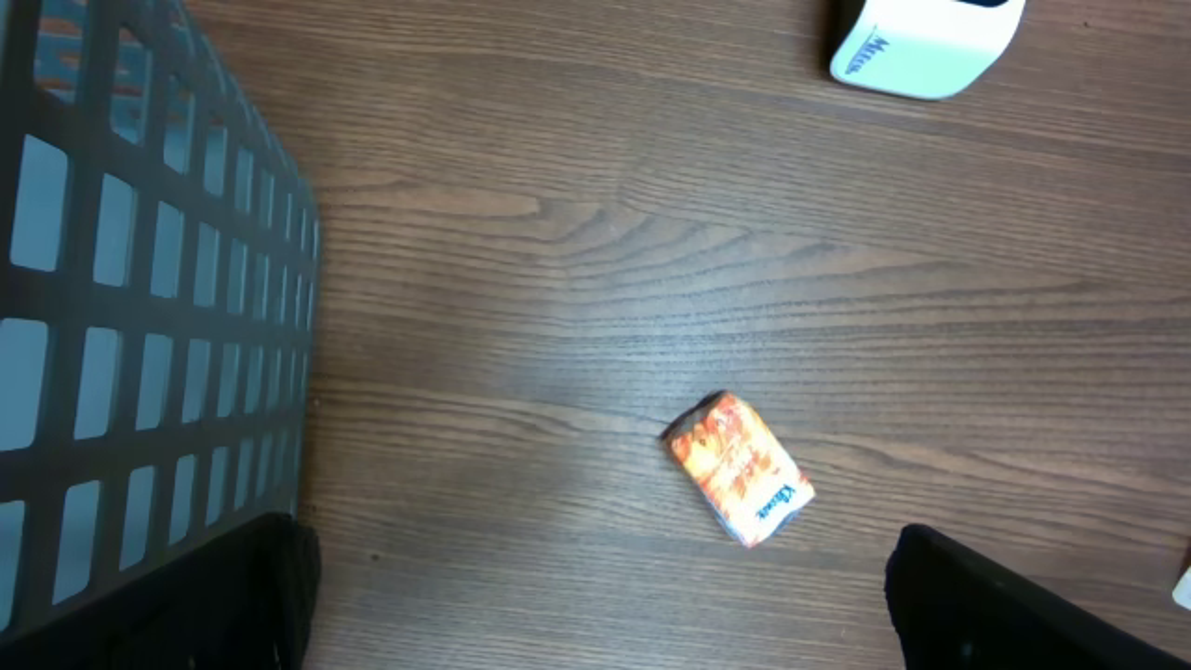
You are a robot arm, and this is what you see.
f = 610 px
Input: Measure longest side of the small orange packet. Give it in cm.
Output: 8.2 cm
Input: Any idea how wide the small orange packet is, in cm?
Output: 5.3 cm
